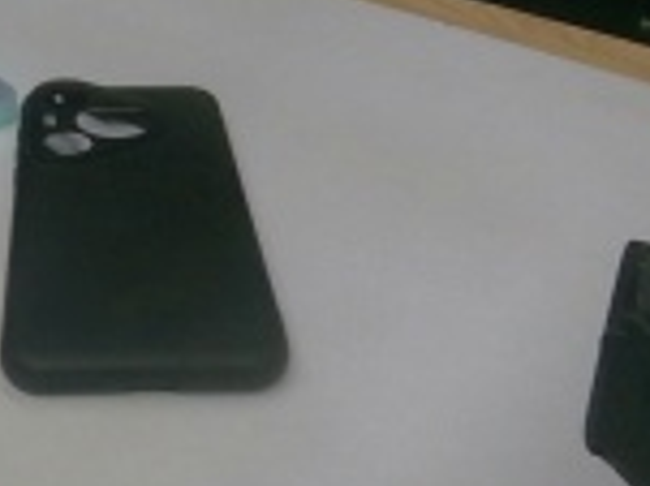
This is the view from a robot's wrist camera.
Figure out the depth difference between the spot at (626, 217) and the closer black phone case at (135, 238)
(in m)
0.070 meters
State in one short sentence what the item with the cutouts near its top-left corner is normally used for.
It is used to protect a phone from scratches and drops.
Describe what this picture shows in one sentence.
A black phone case with camera cutouts lies on a plain white surface, with another dark object partly visible at the right edge.
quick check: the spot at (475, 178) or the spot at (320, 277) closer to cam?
the spot at (320, 277)
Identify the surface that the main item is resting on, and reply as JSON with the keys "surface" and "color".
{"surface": "tabletop", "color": "white"}
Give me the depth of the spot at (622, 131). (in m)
0.407 meters
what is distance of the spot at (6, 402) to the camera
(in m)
0.232 meters
